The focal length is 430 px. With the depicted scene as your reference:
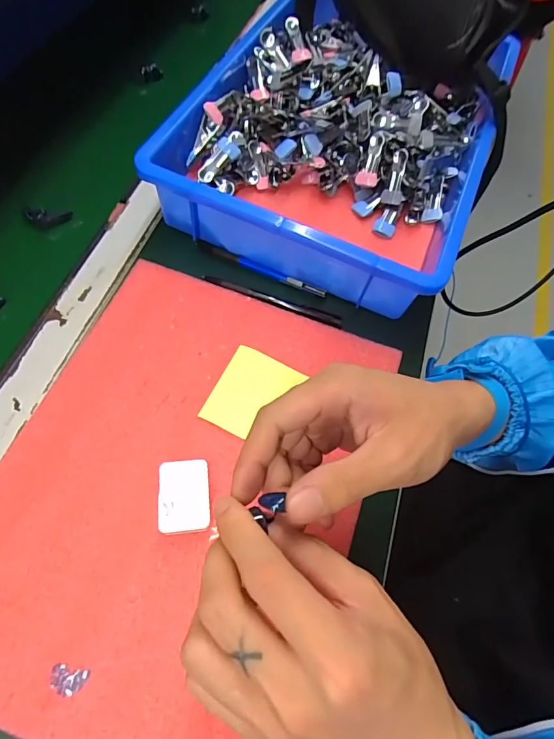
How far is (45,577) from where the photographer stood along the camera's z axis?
288 mm

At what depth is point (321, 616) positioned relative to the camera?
0.17 metres

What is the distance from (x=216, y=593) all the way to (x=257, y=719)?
0.163 feet

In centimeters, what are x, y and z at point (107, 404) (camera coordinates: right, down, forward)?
(-13.7, 2.8, 34.6)

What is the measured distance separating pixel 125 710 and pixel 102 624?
0.05 m

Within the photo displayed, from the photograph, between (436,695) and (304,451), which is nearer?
(436,695)

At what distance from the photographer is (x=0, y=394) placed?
13.68 inches

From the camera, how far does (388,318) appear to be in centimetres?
42.0

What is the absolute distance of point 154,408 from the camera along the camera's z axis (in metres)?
0.35

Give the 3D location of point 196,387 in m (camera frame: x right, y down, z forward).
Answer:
(-0.068, 0.015, 0.361)

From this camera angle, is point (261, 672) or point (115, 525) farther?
point (115, 525)

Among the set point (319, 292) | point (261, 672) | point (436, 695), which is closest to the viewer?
point (261, 672)

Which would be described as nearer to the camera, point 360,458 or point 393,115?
point 360,458

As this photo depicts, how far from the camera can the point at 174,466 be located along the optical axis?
31.7cm

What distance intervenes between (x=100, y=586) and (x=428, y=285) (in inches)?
13.06

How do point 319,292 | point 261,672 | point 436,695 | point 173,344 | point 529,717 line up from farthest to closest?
1. point 319,292
2. point 173,344
3. point 529,717
4. point 436,695
5. point 261,672

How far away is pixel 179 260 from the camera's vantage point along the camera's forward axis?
423 millimetres

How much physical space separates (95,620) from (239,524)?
6.45 inches

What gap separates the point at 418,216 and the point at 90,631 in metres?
0.47

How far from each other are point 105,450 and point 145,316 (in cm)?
12.4

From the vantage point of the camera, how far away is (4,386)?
13.81 inches

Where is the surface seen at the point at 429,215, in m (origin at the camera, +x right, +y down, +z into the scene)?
(0.161, -0.163, 0.450)

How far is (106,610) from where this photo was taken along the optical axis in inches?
11.16
